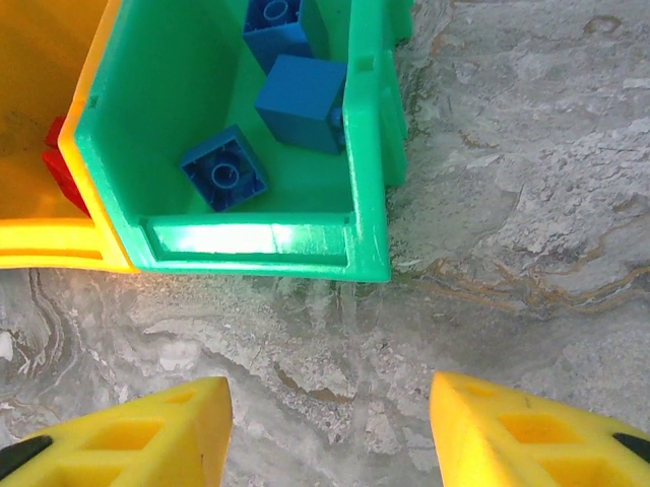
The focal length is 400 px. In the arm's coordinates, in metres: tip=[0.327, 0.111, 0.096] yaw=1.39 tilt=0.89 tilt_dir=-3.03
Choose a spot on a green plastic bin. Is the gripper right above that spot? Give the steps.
Green plastic bin: pixel (179, 76)
Where the gripper would land: (395, 399)
Error right in the picture ≈ -0.086 m
Error up in the picture ≈ 0.152 m
Picture right, in the arm's axes = (cos(yaw), sin(yaw)) = (cos(1.39), sin(1.39)) = (0.180, 0.984)
Picture up, in the arm's axes = (-sin(yaw), cos(yaw)) = (-0.984, 0.180)
Move = error right × picture right + error up × picture up = -0.086 × (0.180, 0.984) + 0.152 × (-0.984, 0.180) = (-0.165, -0.057) m
New position = tip + move = (0.327, 0.111) + (-0.165, -0.057) = (0.162, 0.054) m
Distance to move = √((-0.165)² + (-0.057)²) = 0.175 m
Lined up (within 0.02 m)? 0.175 ≥ 0.02, so no
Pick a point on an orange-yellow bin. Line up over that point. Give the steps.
Orange-yellow bin: pixel (46, 35)
Where the gripper would land: (395, 399)
Error right in the picture ≈ -0.198 m
Error up in the picture ≈ 0.224 m
Picture right, in the arm's axes = (cos(yaw), sin(yaw)) = (cos(1.39), sin(1.39)) = (0.180, 0.984)
Picture up, in the arm's axes = (-sin(yaw), cos(yaw)) = (-0.984, 0.180)
Move = error right × picture right + error up × picture up = -0.198 × (0.180, 0.984) + 0.224 × (-0.984, 0.180) = (-0.256, -0.155) m
New position = tip + move = (0.327, 0.111) + (-0.256, -0.155) = (0.071, -0.044) m
Distance to move = √((-0.256)² + (-0.155)²) = 0.299 m
Lined up before the move (within 0.02 m)? 0.299 ≥ 0.02, so no
